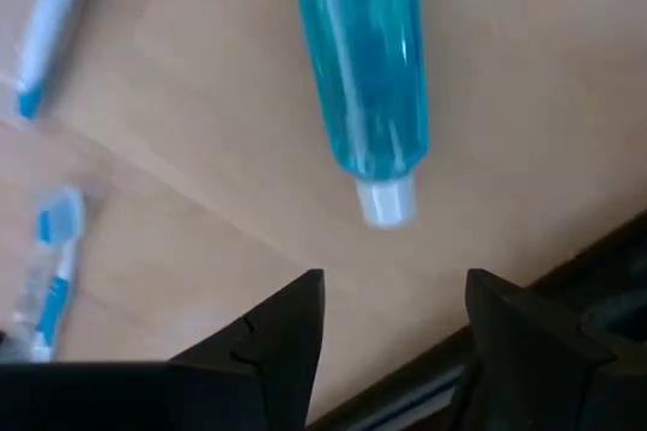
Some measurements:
lens-to-white cap near (386, 196) distance	7 in
